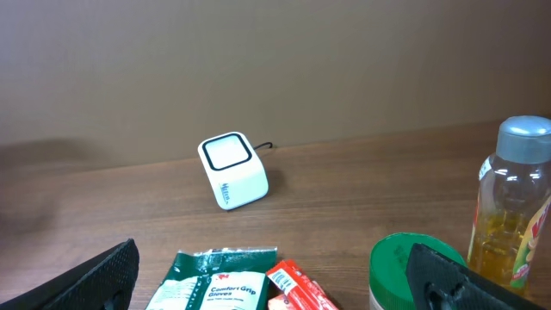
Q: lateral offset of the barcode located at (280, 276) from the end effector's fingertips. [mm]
right: 7
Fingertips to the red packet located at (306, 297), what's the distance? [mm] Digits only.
184
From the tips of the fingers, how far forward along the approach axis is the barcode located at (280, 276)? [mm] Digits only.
131
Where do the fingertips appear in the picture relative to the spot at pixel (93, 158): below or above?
below
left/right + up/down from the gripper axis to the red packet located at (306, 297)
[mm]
right: 30 and down: 150
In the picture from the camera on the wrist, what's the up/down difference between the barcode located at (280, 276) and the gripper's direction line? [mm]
down: 156
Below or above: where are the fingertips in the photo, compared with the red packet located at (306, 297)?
above
